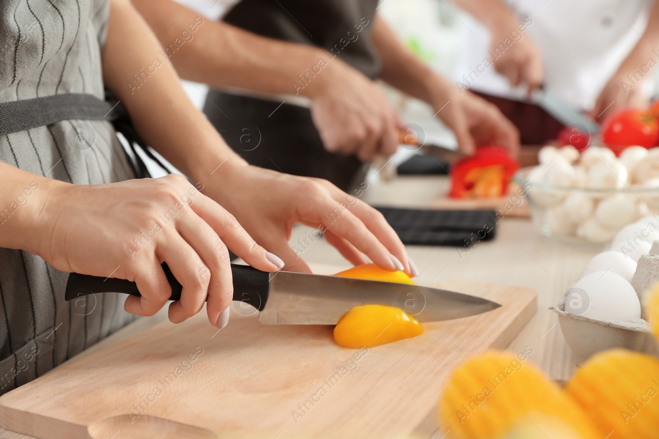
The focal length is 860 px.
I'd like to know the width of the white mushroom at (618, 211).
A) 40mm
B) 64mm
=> A) 40mm
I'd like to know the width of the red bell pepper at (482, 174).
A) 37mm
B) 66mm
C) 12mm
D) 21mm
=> B) 66mm
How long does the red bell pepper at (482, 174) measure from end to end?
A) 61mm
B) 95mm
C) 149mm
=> B) 95mm
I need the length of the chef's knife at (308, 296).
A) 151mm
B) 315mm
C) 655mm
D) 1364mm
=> B) 315mm
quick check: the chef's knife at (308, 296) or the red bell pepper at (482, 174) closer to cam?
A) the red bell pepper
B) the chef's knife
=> B) the chef's knife
